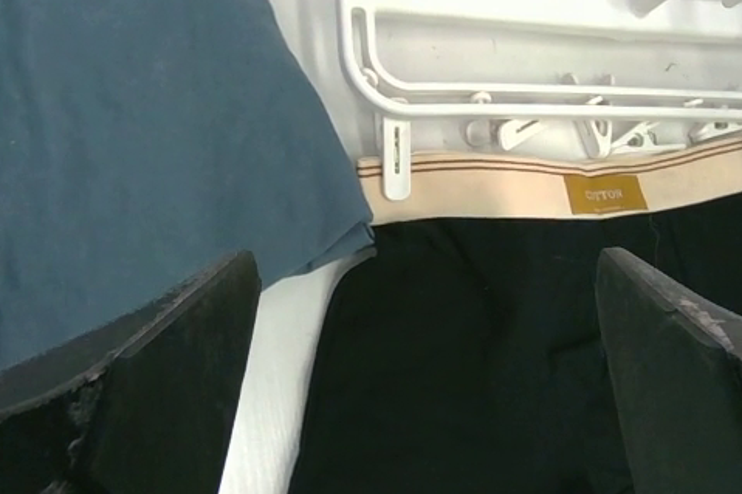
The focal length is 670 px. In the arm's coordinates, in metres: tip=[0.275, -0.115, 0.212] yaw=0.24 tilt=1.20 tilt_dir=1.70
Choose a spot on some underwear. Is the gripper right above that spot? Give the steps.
Underwear: at (463, 454)
Where the gripper would land: (328, 330)
Gap right in the image: about 0.070 m
Gap up in the image: about -0.059 m
Image right, in the arm's axes = (cos(yaw), sin(yaw)) = (cos(0.24), sin(0.24)) = (0.971, 0.238)
Image up, in the arm's axes = (-sin(yaw), cos(yaw)) = (-0.238, 0.971)
Move = gap right * image right + gap up * image up = 0.070 * (0.971, 0.238) + (-0.059) * (-0.238, 0.971) = (0.082, -0.041) m
Goal = tip + move = (0.275, -0.115) + (0.082, -0.041) = (0.357, -0.156) m
Length of the move = sqrt(0.082^2 + (-0.041)^2) = 0.092 m
Lined up (within 0.02 m)? 0.092 >= 0.02, so no
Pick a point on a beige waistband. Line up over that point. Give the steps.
Beige waistband: at (467, 185)
Where the gripper would land: (328, 330)
Gap right in the image: about 0.069 m
Gap up in the image: about 0.076 m
Image right, in the arm's axes = (cos(yaw), sin(yaw)) = (cos(0.24), sin(0.24)) = (0.971, 0.238)
Image up, in the arm's axes = (-sin(yaw), cos(yaw)) = (-0.238, 0.971)
Move = gap right * image right + gap up * image up = 0.069 * (0.971, 0.238) + 0.076 * (-0.238, 0.971) = (0.049, 0.090) m
Goal = tip + move = (0.275, -0.115) + (0.049, 0.090) = (0.324, -0.025) m
Length of the move = sqrt(0.049^2 + 0.090^2) = 0.102 m
Lined up before moving (within 0.02 m)? 0.102 >= 0.02, so no
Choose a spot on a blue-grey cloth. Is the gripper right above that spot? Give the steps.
Blue-grey cloth: at (70, 118)
Where the gripper would land: (328, 330)
Gap right in the image: about -0.121 m
Gap up in the image: about 0.089 m
Image right, in the arm's axes = (cos(yaw), sin(yaw)) = (cos(0.24), sin(0.24)) = (0.971, 0.238)
Image up, in the arm's axes = (-sin(yaw), cos(yaw)) = (-0.238, 0.971)
Move = gap right * image right + gap up * image up = -0.121 * (0.971, 0.238) + 0.089 * (-0.238, 0.971) = (-0.139, 0.058) m
Goal = tip + move = (0.275, -0.115) + (-0.139, 0.058) = (0.136, -0.057) m
Length of the move = sqrt((-0.139)^2 + 0.058^2) = 0.151 m
Lined up (within 0.02 m)? 0.151 >= 0.02, so no
